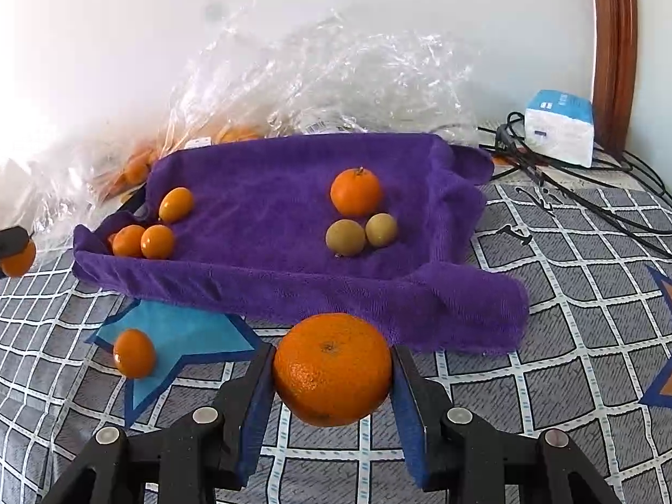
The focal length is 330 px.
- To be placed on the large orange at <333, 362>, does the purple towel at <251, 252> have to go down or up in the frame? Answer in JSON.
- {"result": "down"}
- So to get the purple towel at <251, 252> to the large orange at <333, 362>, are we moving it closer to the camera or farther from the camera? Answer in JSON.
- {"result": "closer"}
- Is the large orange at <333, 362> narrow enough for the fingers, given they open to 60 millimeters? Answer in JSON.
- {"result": true}
